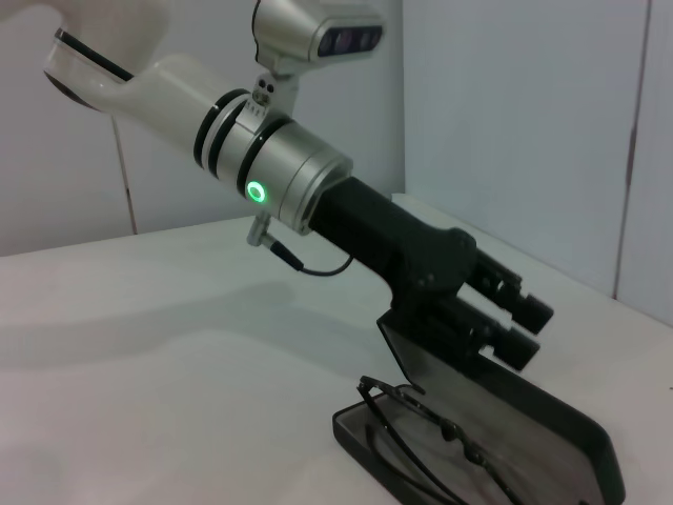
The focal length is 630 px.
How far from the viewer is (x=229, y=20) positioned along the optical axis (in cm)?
80.4

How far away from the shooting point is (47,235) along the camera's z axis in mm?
808

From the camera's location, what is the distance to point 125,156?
81.5 centimetres

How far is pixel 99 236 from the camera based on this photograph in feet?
2.75

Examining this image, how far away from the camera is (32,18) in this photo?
0.72 meters

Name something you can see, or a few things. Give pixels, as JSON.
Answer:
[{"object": "glasses", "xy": [422, 420]}, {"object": "case", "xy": [573, 448]}]

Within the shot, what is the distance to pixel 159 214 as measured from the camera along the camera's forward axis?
86.6 cm

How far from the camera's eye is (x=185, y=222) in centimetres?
88.9

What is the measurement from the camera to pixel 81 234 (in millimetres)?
826

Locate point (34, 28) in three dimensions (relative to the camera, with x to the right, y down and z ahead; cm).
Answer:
(-35.0, -25.5, 72.6)
